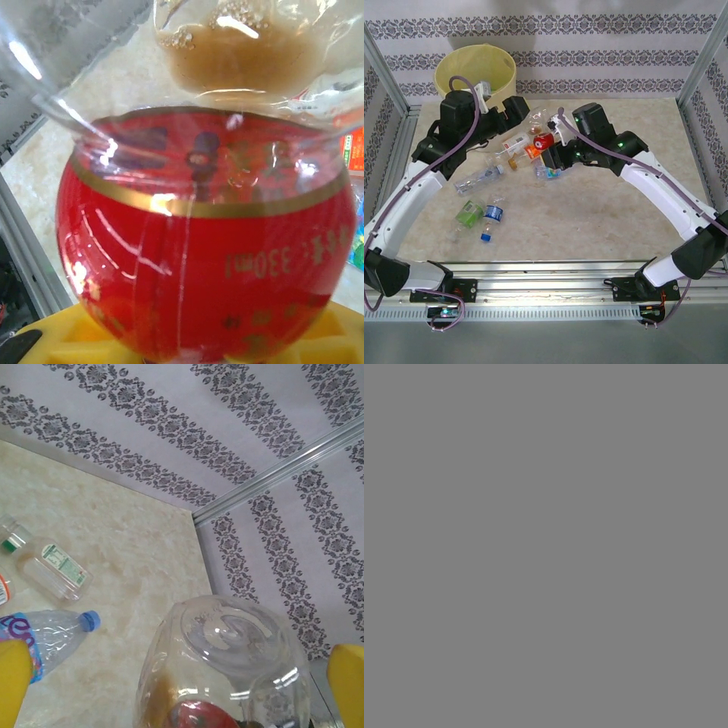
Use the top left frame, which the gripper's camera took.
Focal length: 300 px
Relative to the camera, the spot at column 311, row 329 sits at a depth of 6.2cm.
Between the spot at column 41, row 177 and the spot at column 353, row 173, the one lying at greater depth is the spot at column 41, row 177.
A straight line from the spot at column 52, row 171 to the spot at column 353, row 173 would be 47.7cm long.
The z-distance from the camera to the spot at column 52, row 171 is 54.2cm.
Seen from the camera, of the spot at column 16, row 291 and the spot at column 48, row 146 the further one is the spot at column 48, row 146.
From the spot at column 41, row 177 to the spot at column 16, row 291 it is 19.4cm.
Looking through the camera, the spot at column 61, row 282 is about 45.0cm away.
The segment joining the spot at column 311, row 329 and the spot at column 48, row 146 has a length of 58.8cm.
